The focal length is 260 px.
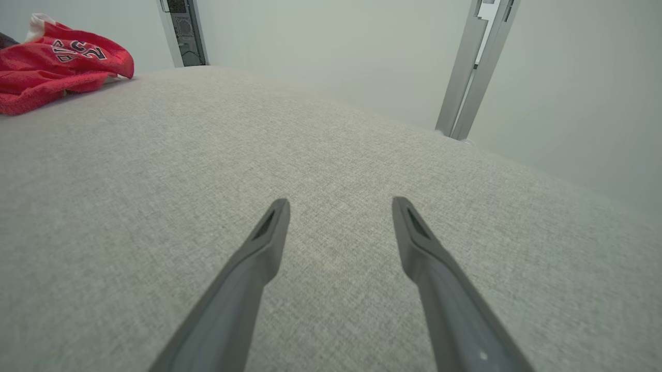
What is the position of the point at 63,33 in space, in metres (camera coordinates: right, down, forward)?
(-0.346, -0.197, 0.307)

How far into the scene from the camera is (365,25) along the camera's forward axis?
0.598 meters

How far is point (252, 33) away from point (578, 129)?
91.7cm

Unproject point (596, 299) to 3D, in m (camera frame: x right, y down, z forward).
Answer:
(0.126, 0.054, 0.115)

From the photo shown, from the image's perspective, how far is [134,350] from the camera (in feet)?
0.308

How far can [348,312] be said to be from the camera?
107mm

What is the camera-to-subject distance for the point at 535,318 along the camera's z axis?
0.107 meters

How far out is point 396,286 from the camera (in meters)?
0.117

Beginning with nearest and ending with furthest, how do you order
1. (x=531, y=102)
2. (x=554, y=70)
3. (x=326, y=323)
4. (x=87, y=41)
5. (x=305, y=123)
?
(x=326, y=323) < (x=305, y=123) < (x=87, y=41) < (x=554, y=70) < (x=531, y=102)

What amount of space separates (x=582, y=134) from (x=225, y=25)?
108.2 centimetres

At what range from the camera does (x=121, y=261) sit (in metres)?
0.124

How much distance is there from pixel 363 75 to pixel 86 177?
0.613m

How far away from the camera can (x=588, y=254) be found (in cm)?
13.8

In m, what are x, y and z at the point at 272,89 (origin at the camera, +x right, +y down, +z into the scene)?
(-0.083, -0.137, 0.366)

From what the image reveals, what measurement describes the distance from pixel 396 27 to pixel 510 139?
0.338 metres

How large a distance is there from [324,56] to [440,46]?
0.320 meters

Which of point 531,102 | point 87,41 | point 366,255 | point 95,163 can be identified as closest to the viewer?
point 366,255

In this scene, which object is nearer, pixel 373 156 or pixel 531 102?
pixel 373 156

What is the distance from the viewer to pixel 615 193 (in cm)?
43.2

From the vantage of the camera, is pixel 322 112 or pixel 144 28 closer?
pixel 322 112

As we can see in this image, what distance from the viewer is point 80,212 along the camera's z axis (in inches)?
6.02

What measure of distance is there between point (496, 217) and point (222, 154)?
0.665 feet

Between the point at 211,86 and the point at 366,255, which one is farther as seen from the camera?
the point at 211,86
